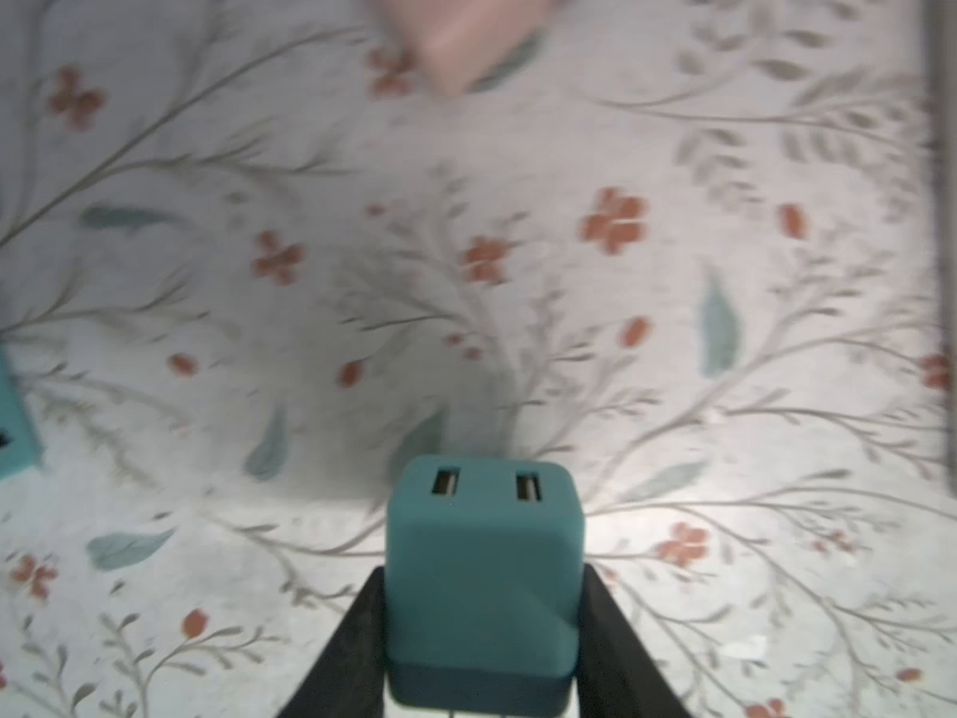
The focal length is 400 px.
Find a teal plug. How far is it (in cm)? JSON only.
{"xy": [485, 519], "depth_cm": 7.5}
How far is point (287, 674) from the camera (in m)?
0.141
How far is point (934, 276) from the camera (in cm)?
11.1
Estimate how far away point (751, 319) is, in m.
0.114
